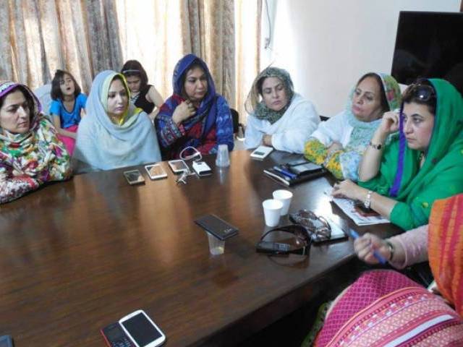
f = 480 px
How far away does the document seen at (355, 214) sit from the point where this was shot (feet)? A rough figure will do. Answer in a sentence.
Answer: From the lens, the document seen at (355, 214) is about 5 feet away.
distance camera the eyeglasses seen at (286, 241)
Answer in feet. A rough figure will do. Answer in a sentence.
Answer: Relative to the camera, the eyeglasses seen at (286, 241) sit at a depth of 5 feet.
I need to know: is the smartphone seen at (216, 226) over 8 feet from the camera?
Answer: no
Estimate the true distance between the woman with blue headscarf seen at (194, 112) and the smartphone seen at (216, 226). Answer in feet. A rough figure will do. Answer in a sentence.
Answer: The estimated distance from the smartphone seen at (216, 226) to the woman with blue headscarf seen at (194, 112) is 4 feet.
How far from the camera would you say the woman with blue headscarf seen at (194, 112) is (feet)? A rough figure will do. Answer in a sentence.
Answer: Along the camera's viewing axis, the woman with blue headscarf seen at (194, 112) is 8 feet out.
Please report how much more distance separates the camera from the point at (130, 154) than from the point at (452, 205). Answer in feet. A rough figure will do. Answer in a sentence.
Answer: From the camera, the point at (130, 154) is more distant than the point at (452, 205) by 4 feet.
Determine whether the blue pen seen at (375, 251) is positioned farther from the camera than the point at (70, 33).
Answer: no
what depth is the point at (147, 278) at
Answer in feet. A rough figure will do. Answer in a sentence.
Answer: Along the camera's viewing axis, the point at (147, 278) is 4 feet out.
